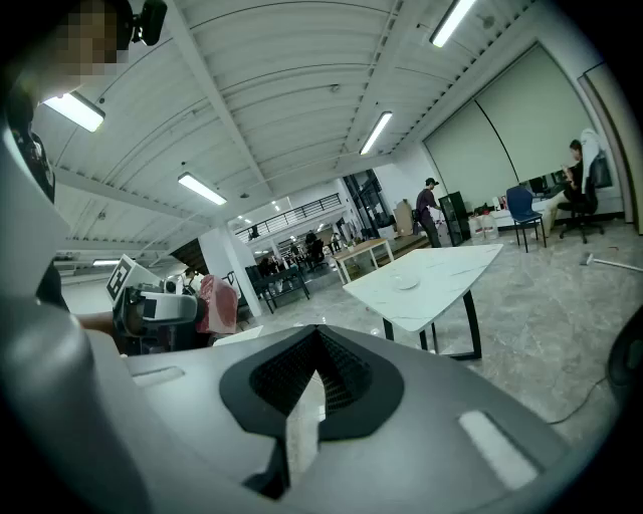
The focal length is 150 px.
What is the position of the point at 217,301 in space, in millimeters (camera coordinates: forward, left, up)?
(144, 113, -54)

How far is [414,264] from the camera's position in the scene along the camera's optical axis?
0.865m

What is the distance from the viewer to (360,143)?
2.992m

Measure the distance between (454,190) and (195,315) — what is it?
15.298ft

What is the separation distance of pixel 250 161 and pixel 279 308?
127.82 inches

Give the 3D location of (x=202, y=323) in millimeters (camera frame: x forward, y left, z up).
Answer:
(121, 117, -71)

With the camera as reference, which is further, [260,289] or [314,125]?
[260,289]

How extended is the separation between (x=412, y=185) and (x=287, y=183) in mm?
3698

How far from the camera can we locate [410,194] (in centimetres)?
429.0

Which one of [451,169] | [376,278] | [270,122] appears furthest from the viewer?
[451,169]

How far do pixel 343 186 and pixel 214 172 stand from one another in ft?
13.585

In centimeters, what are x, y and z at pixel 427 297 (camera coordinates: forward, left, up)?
(48.5, -39.7, -16.7)

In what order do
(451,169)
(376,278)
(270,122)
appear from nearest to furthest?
(376,278) < (270,122) < (451,169)

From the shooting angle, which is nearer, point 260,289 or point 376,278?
point 376,278

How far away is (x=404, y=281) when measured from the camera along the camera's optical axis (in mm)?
694

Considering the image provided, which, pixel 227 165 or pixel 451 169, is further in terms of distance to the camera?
pixel 451 169

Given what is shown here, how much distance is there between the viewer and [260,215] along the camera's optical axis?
4.983m

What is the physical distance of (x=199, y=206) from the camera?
280.5 centimetres

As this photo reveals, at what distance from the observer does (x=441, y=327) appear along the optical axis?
1.043 meters

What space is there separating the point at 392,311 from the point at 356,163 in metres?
4.599

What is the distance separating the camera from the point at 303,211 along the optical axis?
5.150 meters

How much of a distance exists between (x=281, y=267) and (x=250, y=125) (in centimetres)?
325.9

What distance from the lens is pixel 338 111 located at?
189.1 cm
